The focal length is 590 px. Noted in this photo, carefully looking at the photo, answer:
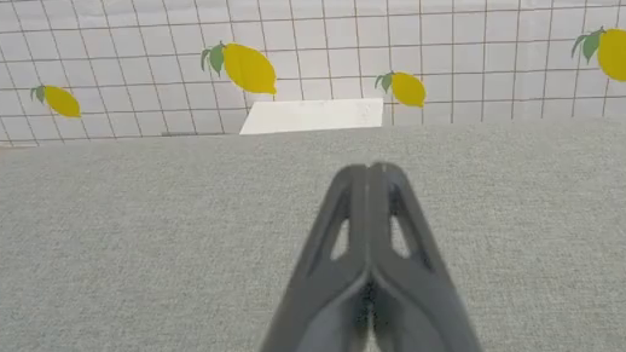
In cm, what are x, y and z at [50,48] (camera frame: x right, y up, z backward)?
(-43.4, 21.1, -98.9)

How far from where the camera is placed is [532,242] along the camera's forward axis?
301 millimetres

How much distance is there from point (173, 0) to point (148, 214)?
628mm

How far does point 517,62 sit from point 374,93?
0.765 ft

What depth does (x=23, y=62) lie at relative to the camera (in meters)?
1.01

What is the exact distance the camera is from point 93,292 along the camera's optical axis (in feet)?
1.05

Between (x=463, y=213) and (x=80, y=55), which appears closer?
(x=463, y=213)

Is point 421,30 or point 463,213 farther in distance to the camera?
point 421,30

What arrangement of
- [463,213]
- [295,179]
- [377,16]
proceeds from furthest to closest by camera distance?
[377,16], [295,179], [463,213]

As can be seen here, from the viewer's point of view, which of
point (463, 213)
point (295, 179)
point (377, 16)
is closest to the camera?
point (463, 213)

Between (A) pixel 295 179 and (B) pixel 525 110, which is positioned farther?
(B) pixel 525 110

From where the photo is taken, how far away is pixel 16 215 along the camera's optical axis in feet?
1.30

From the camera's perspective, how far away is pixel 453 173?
365 millimetres

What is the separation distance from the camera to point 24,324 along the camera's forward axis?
306 mm

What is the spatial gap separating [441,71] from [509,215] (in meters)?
0.65

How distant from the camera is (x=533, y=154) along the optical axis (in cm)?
37.5

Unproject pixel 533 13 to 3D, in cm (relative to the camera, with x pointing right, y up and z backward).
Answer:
(32.9, 24.4, -86.4)

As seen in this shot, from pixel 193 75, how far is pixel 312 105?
0.20 meters

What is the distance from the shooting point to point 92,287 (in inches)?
12.71

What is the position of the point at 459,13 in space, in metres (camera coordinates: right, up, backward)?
(0.220, 0.246, -0.878)

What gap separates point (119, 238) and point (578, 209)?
0.860 feet

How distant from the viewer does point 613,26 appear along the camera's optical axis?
0.86m

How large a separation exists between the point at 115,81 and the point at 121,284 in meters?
0.76
